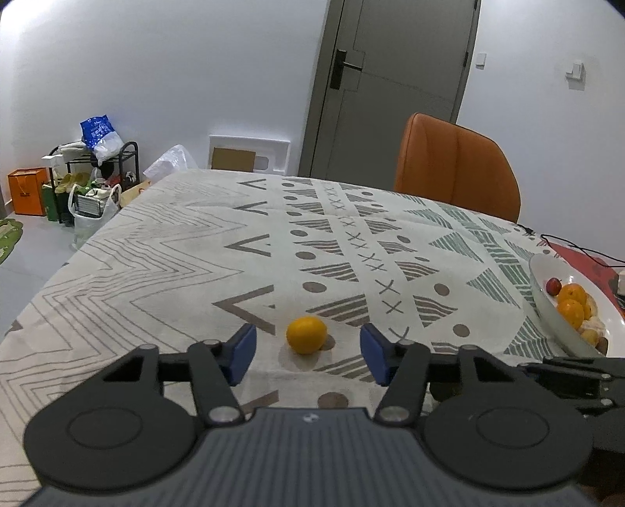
Prompt: From this vantage point, how far off is the spot at [353, 364], in inches? Reply in plain English.
Response: The spot at [353, 364] sits about 7.1 inches away.

Prompt: 10 inches — is the orange at pixel [306, 335] closer than that to the camera?
Response: Yes.

Prompt: How far off is the spot at [550, 314] from whoever took this picture, in inches? Reply in plain English.
Response: Around 8.4 inches.

Prompt: how much deeper in the frame is the spot at [290, 18] than the spot at [110, 345]
(Unit: inches) Reply in plain English.
Response: Something like 38.9 inches.

Prompt: For this image, determine the depth of the spot at [193, 359]. (Unit: inches) Reply in plain English.
Response: The spot at [193, 359] sits about 3.3 inches away.

Prompt: Tell me how far it is between the spot at [143, 121] and the orange at pixel [306, 335]. (Unit: inches) Reply in plain English.
Response: Around 69.5 inches.

Prompt: camera to the spot at [93, 100] distance pls
(Unit: inches) Reply in plain English.
Response: That's 47.6 inches.

Prompt: Camera distance of the spot at [143, 121], in inches? Reply in plain English.
Response: Roughly 53.5 inches.

